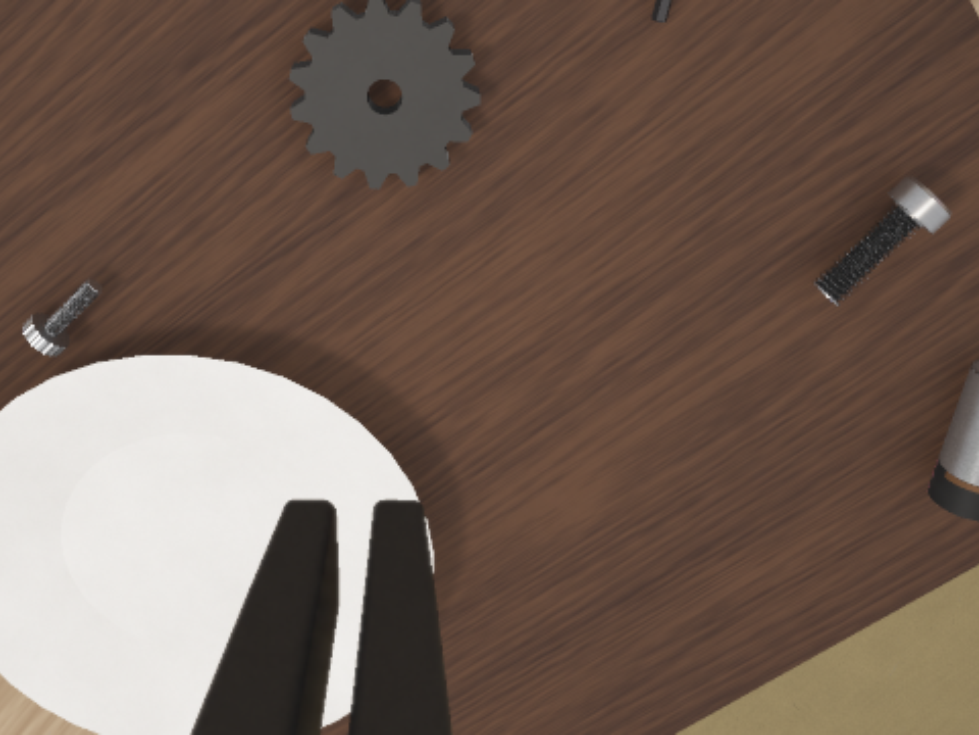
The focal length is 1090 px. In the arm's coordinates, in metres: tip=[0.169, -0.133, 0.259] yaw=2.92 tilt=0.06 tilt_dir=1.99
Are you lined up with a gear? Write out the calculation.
Gear: at (368, 62)
Going straight down, the gripper lands at: (383, 115)
Error right in the picture: about -0.004 m
Error up in the picture: about 0.015 m
Picture right, in the arm's axes = (cos(yaw), sin(yaw)) = (cos(2.92), sin(2.92)) = (-0.976, 0.220)
Picture up, in the arm's axes = (-sin(yaw), cos(yaw)) = (-0.220, -0.976)
Move = error right * picture right + error up * picture up = -0.004 * (-0.976, 0.220) + 0.015 * (-0.220, -0.976) = (0.001, -0.016) m
Goal = tip + move = (0.169, -0.133) + (0.001, -0.016) = (0.170, -0.149) m
Distance to move = sqrt(0.001^2 + (-0.016)^2) = 0.016 m
Lined up (within 0.02 m)? 0.016 < 0.02, so yes
